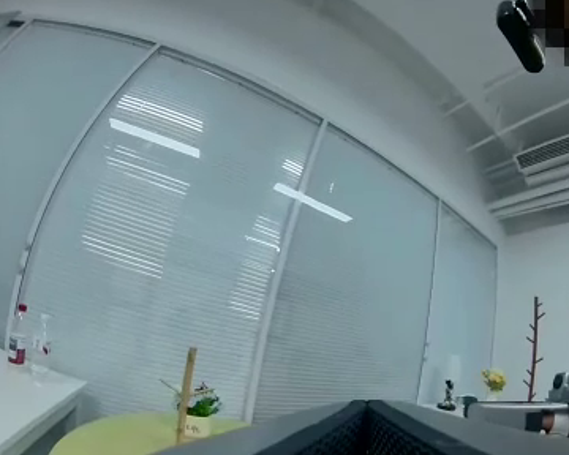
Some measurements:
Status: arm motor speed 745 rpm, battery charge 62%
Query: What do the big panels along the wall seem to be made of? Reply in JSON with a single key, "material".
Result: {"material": "glass"}
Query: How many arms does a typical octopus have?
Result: A typical octopus has eight arms.
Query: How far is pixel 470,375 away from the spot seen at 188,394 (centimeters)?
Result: 205 cm
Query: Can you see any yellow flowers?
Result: Yes, on the right.
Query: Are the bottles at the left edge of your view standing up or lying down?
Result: The bottles are standing upright.
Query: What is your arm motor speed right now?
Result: 745 rpm
